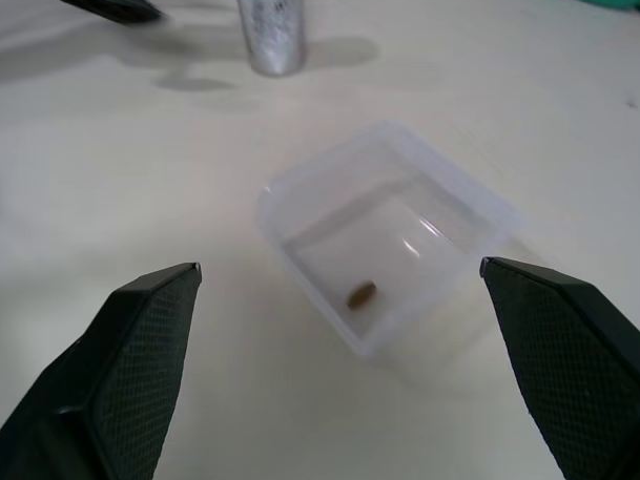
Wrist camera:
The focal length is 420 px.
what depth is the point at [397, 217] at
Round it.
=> The depth is 28cm.
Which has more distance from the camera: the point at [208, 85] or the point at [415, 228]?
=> The point at [208, 85], by depth.
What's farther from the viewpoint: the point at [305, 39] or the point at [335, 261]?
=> The point at [305, 39] is the farther one.
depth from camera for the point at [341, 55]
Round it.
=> Approximately 41cm.
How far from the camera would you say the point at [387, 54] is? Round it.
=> The depth is 41cm.
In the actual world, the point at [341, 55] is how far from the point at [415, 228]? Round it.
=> 22cm or so.
